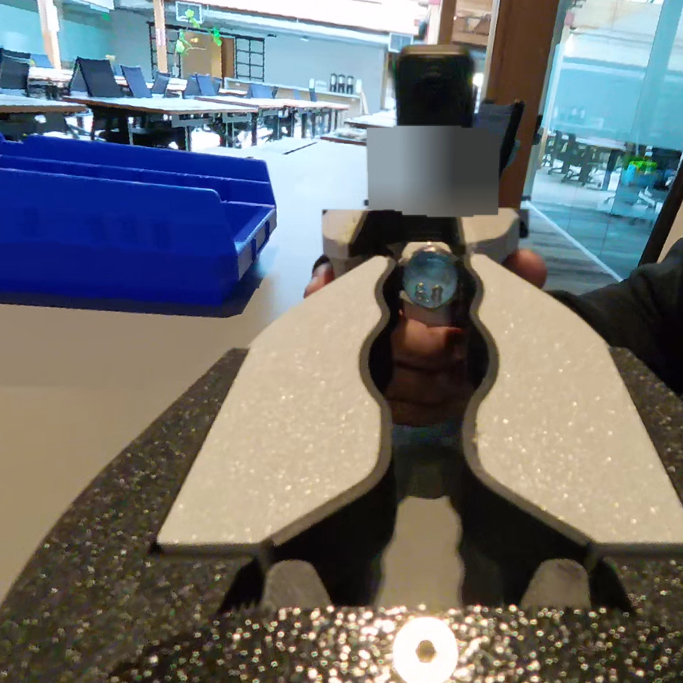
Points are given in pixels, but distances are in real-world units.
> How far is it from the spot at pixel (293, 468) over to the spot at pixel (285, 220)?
~74.6 cm
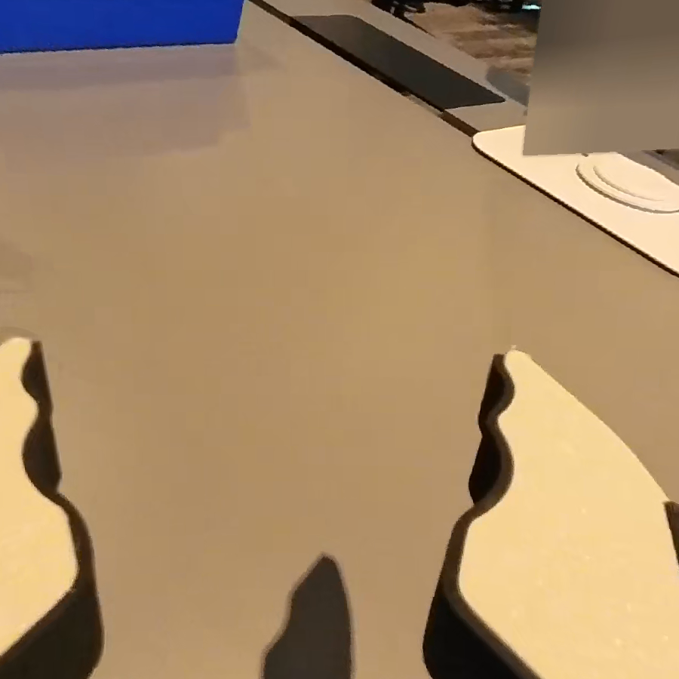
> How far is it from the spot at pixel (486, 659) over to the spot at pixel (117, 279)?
~28.0 cm
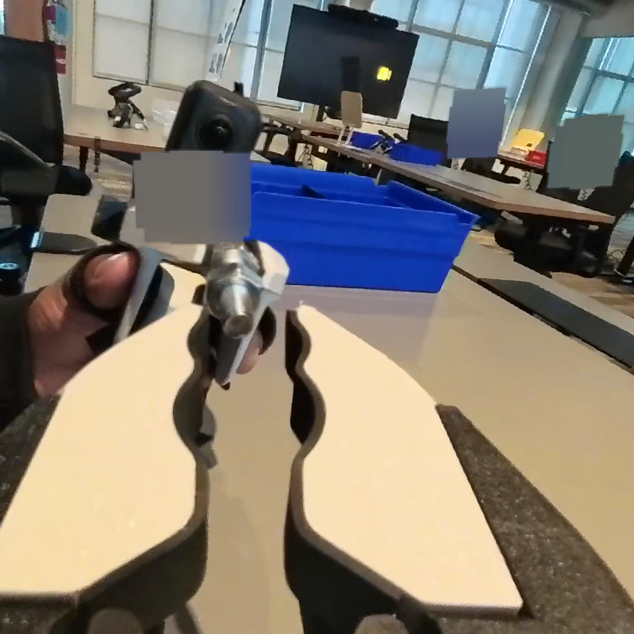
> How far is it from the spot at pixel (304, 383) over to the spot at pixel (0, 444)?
~5.3 cm
